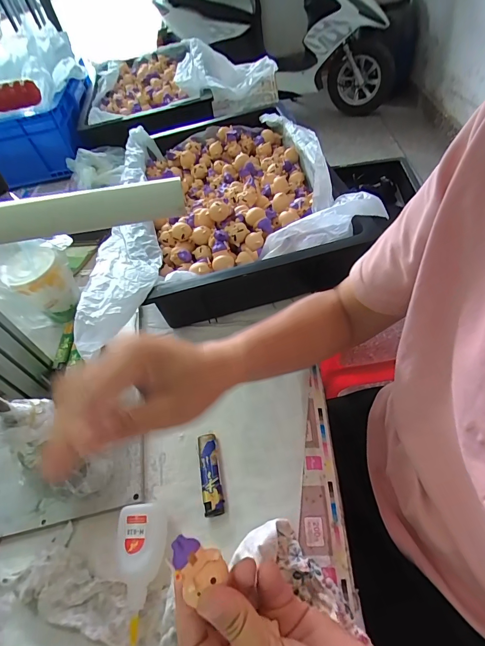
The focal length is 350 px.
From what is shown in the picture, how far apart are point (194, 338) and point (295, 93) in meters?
2.18

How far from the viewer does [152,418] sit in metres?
0.22

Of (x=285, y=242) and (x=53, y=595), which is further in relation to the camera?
(x=285, y=242)

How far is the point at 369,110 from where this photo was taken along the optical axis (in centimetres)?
209.8

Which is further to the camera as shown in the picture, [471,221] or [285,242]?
[285,242]

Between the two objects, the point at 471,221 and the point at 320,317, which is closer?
the point at 471,221

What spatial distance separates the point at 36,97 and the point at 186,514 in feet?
1.42

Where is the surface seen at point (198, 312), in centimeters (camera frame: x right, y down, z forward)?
(-6.0, -1.4, 48.5)

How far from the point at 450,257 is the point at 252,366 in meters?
0.17

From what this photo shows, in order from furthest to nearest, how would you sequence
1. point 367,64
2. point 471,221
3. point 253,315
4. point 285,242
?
point 367,64
point 253,315
point 285,242
point 471,221

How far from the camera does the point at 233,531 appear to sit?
0.34 metres

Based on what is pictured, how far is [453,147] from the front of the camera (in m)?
0.25

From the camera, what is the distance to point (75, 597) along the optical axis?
31.8 cm

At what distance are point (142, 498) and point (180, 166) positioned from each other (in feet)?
1.83

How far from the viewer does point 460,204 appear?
24.4 cm

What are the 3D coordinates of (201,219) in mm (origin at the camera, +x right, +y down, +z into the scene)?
(-59, -147, 501)

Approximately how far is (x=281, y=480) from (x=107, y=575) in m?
0.18

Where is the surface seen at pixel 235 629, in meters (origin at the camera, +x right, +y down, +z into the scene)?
(-0.004, 0.178, 0.205)

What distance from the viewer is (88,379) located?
0.21 meters

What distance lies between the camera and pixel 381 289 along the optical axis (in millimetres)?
329

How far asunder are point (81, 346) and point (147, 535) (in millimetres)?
200

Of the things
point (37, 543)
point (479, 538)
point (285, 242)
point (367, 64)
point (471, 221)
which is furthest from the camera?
point (367, 64)

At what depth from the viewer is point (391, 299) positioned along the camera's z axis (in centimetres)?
33.4
